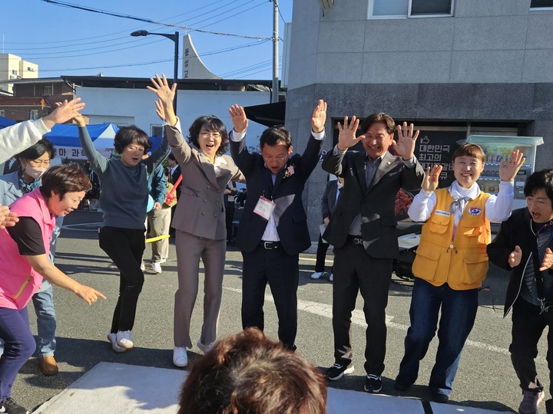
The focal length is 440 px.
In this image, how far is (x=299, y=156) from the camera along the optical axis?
12.2 ft

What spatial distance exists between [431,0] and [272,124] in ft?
20.8

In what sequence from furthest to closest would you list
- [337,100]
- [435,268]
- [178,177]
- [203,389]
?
[337,100], [178,177], [435,268], [203,389]

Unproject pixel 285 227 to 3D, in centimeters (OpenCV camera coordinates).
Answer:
(7, 16, 349)

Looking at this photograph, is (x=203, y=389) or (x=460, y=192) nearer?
(x=203, y=389)

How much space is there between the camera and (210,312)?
376 cm

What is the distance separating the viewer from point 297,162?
12.0 ft

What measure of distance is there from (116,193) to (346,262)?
6.83 ft

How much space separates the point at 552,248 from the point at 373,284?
1151 millimetres

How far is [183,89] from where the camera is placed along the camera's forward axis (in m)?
27.7

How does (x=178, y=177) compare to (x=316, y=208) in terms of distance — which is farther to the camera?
(x=316, y=208)

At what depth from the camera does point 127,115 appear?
28.4m

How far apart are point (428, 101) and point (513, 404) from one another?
6849mm

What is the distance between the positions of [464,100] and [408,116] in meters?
1.08

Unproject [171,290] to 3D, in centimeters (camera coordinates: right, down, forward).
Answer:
(-142, 112, 595)

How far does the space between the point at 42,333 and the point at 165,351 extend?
1.03m

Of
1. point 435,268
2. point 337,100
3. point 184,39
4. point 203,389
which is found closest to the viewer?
point 203,389

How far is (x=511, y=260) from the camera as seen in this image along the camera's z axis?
9.41 ft

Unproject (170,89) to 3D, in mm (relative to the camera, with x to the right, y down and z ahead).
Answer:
(-862, -954, 3570)

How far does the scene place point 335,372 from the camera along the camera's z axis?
138 inches

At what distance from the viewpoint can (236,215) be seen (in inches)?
419

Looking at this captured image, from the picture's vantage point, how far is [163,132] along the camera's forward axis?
3.57 metres

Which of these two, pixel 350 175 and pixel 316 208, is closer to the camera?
pixel 350 175
